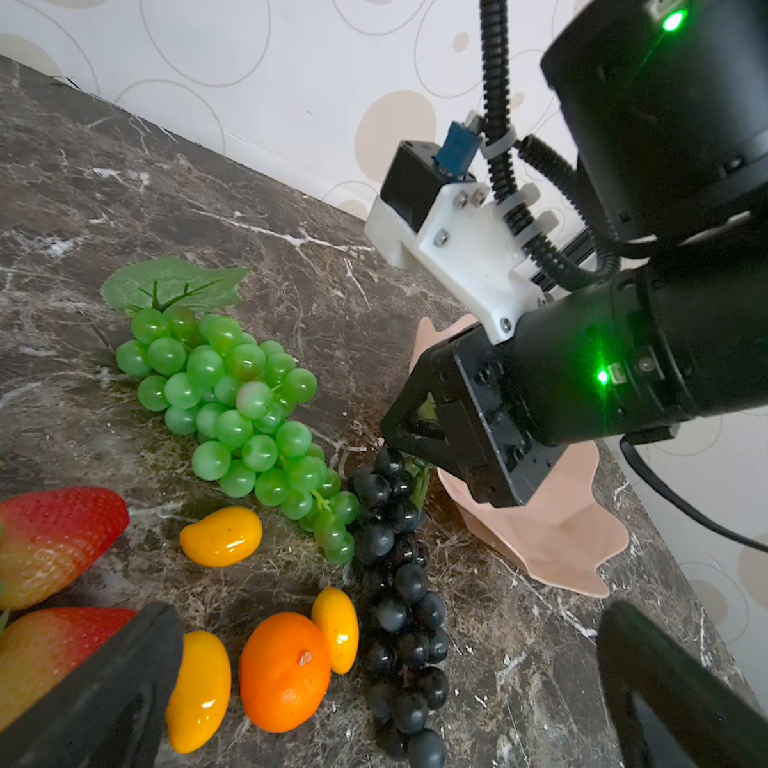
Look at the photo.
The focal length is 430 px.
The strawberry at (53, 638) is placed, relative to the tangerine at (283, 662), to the left in this shot.
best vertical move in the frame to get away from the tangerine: up
